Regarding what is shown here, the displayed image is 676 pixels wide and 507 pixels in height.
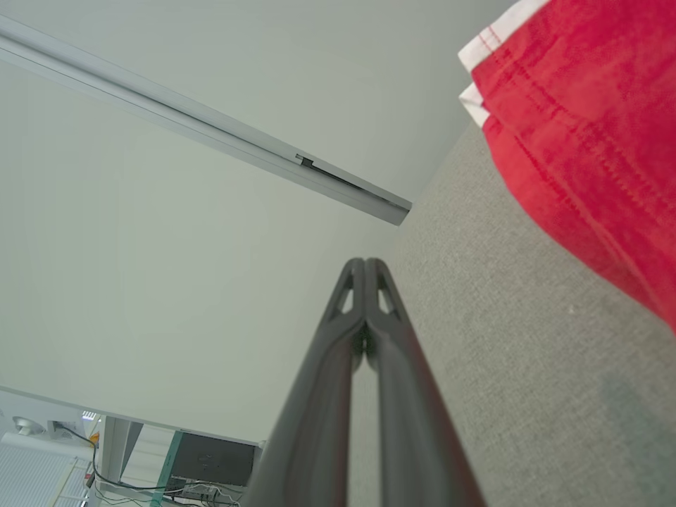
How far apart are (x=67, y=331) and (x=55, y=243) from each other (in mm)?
287

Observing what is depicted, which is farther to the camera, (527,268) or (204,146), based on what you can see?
(204,146)

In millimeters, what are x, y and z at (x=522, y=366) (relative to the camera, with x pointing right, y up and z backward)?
(97, -60, -174)

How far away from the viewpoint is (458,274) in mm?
255

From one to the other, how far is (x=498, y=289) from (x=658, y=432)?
0.354ft

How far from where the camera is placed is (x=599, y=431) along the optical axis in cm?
12.9

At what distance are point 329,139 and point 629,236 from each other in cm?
62.0

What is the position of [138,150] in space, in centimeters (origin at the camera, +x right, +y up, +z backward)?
(-37.7, 19.6, -67.8)

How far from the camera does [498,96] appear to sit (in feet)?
0.43

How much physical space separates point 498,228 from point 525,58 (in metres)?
0.12

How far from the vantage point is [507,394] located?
0.18 meters

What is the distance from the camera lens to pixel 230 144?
66.7 centimetres

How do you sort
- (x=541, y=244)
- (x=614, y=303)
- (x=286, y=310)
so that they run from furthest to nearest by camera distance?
(x=286, y=310), (x=541, y=244), (x=614, y=303)

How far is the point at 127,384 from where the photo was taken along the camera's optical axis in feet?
3.53

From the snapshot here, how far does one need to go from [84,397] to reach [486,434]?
4.343 feet

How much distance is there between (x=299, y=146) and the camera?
66.3cm

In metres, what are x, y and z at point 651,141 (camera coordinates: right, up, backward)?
(0.083, 0.030, -0.082)

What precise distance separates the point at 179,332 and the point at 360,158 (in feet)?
2.19

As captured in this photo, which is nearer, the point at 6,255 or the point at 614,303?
the point at 614,303

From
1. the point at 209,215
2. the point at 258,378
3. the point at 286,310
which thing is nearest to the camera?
the point at 209,215

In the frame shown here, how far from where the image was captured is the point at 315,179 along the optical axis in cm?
70.2

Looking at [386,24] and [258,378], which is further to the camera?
[258,378]

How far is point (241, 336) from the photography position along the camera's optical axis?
0.95 meters
